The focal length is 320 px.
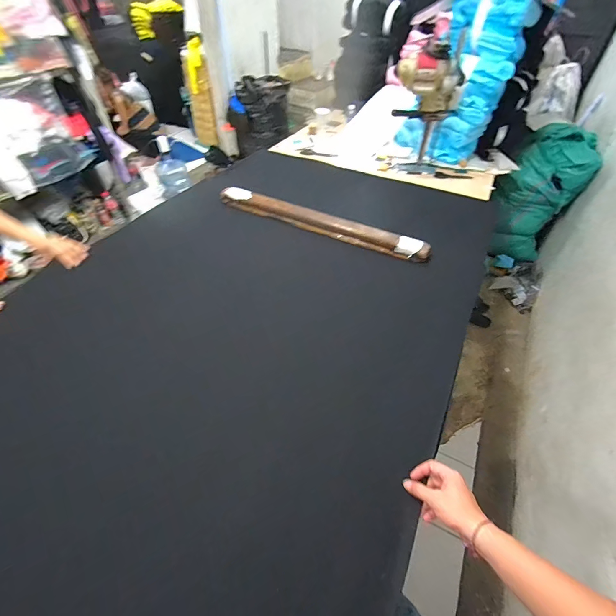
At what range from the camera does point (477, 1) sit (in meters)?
1.548

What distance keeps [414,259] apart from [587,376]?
83.9 centimetres

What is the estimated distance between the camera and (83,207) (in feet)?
7.490

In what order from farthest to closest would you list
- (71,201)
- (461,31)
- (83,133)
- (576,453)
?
1. (71,201)
2. (83,133)
3. (461,31)
4. (576,453)

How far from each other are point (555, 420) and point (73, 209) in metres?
2.998

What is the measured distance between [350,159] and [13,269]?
6.941ft

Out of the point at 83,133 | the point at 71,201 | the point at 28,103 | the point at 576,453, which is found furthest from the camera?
the point at 71,201

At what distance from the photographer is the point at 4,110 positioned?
1.683m

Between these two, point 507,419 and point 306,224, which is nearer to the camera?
point 306,224

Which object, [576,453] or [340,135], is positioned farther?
[340,135]

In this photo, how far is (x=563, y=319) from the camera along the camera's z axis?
5.507ft

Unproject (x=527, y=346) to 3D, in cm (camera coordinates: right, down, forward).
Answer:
(138.2, 24.4, 204.3)

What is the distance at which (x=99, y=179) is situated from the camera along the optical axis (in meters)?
2.329

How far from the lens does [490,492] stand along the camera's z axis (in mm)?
1369

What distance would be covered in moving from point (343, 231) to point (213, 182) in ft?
3.370

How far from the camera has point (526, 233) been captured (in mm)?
2285

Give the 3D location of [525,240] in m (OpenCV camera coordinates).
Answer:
(1.543, -0.479, 2.294)

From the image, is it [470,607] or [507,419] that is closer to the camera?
[470,607]

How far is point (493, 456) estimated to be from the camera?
1.522m

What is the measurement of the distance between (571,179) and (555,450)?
1.755 m

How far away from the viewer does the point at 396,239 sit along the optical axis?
1.068 m

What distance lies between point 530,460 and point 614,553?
2.021 ft

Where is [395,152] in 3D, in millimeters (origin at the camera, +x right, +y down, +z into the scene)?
(508, -901, 1878)
